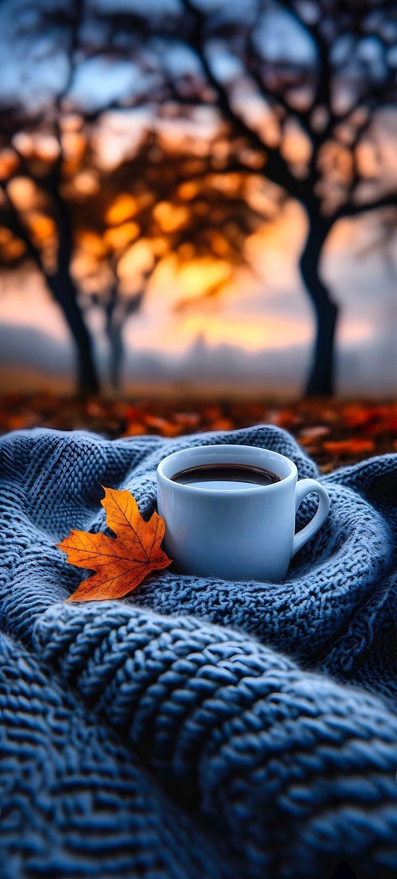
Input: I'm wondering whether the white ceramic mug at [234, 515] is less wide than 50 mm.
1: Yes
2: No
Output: 2
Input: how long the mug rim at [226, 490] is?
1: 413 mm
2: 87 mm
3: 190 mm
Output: 2
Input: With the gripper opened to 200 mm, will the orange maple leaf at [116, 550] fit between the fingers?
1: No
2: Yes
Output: 2
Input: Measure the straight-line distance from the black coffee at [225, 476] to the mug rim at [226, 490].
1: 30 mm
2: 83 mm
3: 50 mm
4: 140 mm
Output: 2
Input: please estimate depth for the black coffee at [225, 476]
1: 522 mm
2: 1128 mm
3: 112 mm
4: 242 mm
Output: 1
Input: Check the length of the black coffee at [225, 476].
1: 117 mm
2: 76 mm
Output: 2
